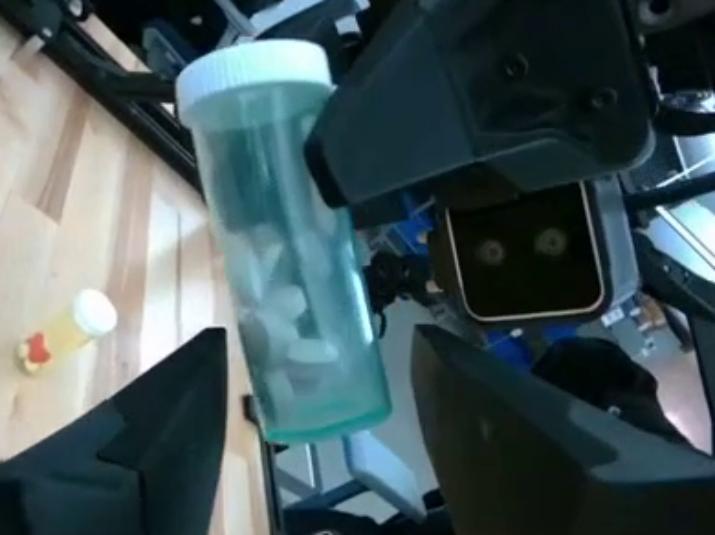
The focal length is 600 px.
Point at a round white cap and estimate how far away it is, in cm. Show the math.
Location: (94, 314)
Opposite edges: (77, 294), (110, 328)
Size in pixels = √((110 - 77)² + (328 - 294)²) = 47 px
Physical size ≈ 2.7 cm
Depth = focal length · physical size / size in pixels = 600 · 2.7 / 47 = 34.5 cm
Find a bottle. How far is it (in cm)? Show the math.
Location: (257, 87)
Opposite edges: (244, 44), (331, 437)
Size in pixels = √((331 - 244)² + (437 - 44)²) = 403 px
Physical size ≈ 6.3 cm
Depth = focal length · physical size / size in pixels = 600 · 6.3 / 403 = 9.4 cm
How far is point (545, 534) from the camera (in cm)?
6.3
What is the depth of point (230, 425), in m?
0.49
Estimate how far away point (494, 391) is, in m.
0.08
